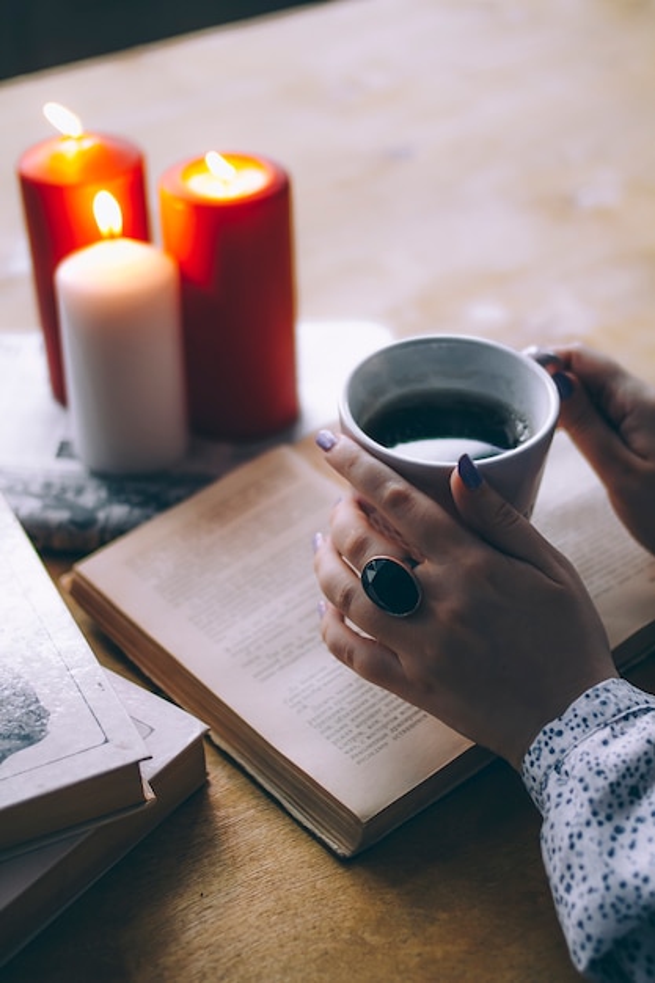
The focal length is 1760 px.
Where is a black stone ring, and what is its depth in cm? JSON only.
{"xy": [391, 586], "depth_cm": 68.3}
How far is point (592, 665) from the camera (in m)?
0.668
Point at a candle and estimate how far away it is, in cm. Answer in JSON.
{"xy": [71, 208], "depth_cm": 81.9}
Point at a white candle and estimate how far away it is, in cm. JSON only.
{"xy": [124, 355], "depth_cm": 80.4}
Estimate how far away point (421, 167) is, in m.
1.100
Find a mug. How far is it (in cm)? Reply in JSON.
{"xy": [454, 413], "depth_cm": 73.4}
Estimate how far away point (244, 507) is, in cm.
80.3
